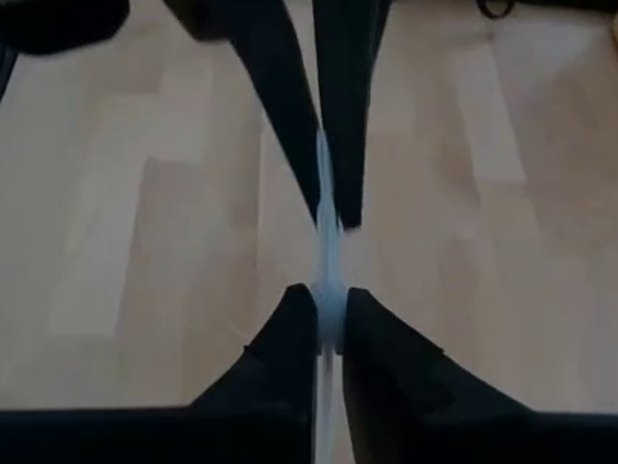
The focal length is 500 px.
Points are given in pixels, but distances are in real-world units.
The distance from the point at (445, 406) to the point at (545, 241) is 361 millimetres.
The distance between the lens and the point at (331, 81) is 109 millimetres.
In terms of distance to the camera, between the point at (545, 241) and the point at (445, 406) the larger belongs to the point at (545, 241).
From the lens, the point at (182, 258) is about 331 millimetres away.
